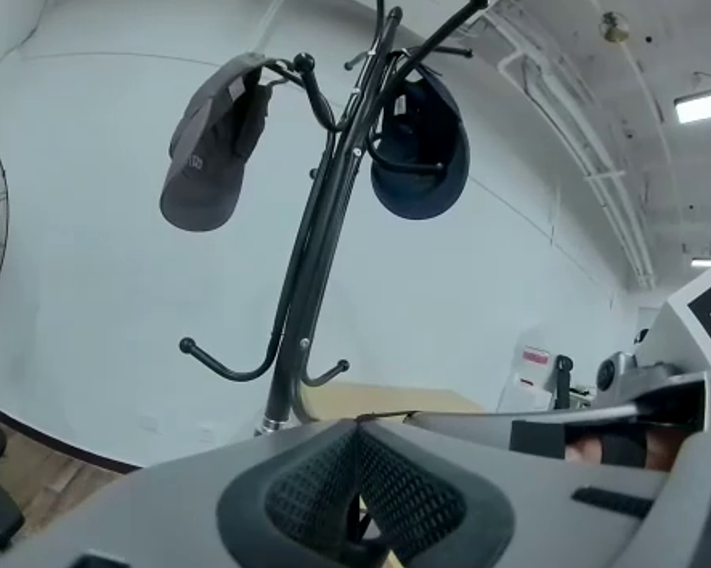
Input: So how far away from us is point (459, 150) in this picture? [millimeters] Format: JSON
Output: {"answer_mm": 307}
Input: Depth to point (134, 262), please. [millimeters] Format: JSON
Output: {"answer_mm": 841}
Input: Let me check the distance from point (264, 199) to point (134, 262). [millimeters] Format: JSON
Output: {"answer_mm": 645}
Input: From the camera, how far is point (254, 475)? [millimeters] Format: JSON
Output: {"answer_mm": 59}
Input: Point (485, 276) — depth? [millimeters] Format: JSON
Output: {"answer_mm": 1634}
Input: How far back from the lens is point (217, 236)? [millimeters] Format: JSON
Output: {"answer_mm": 979}
